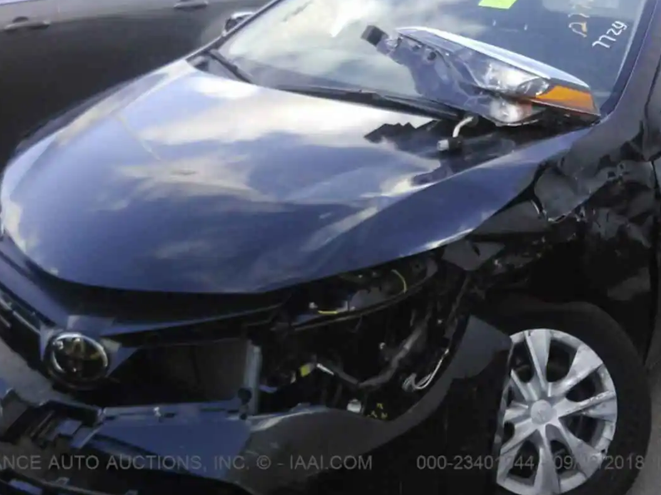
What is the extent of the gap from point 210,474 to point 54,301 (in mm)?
573

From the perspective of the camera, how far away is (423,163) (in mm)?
2874

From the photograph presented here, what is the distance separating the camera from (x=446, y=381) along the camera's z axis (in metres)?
2.51

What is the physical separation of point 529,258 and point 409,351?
51 cm

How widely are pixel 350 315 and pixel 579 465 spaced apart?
106 centimetres

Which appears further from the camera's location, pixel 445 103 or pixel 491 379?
pixel 445 103

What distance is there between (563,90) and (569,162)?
0.23 metres

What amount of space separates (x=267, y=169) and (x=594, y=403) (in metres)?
1.14

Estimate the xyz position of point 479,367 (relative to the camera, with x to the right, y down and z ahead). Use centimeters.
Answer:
(35, 28, 257)

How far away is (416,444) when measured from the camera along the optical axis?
2.44 metres

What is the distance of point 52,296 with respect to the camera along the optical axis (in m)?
2.53

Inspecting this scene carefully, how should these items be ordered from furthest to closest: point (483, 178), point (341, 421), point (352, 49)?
1. point (352, 49)
2. point (483, 178)
3. point (341, 421)

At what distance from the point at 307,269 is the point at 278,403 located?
305 mm

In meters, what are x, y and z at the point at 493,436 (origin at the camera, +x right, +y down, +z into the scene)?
(0.39, 0.45, 2.63)

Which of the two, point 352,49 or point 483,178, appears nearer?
point 483,178

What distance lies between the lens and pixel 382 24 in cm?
381

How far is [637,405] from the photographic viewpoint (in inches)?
123

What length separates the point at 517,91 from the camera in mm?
3041

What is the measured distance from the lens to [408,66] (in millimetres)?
3406

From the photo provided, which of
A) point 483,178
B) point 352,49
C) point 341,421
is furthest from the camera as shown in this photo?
point 352,49

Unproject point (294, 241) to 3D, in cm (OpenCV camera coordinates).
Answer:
(-8, -1, 252)

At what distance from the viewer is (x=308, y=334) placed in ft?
7.87

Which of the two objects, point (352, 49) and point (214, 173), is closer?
point (214, 173)
